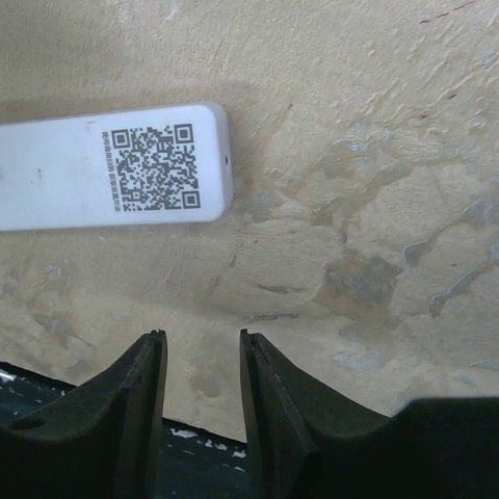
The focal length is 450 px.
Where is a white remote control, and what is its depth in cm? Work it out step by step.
Pixel: (131, 166)
Edge pixels: (34, 122), (43, 229)
Apparent size = √((43 − 34)² + (229 − 122)²) = 107 px
Actual size ≈ 3.5 cm
Depth = focal length × actual size / apparent size = 450 × 3.5 / 107 = 14.7 cm
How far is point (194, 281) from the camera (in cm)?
17.1
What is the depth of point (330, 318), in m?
0.165
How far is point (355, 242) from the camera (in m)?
0.153
